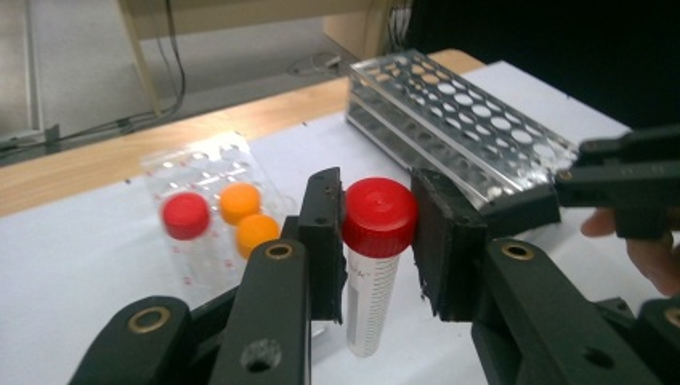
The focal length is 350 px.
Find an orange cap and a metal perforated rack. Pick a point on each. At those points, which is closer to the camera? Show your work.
Orange cap: at (239, 196), depth ≈ 17.4 cm
Metal perforated rack: at (445, 127), depth ≈ 32.4 cm
Depths: 17.4 < 32.4
Answer: orange cap
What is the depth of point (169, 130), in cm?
42.8
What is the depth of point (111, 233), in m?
0.295
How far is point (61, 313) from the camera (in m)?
0.246
